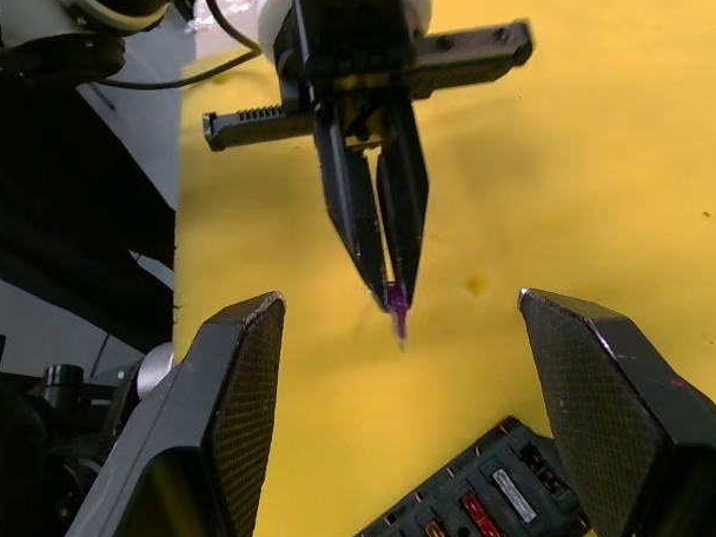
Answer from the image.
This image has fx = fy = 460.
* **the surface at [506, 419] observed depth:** 20.3 centimeters
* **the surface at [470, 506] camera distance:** 17.9 centimeters
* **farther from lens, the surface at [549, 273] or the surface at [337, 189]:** the surface at [549, 273]
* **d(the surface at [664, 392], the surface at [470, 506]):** 13.8 centimeters
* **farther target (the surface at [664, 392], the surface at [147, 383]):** the surface at [147, 383]
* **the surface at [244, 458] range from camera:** 7.2 centimeters
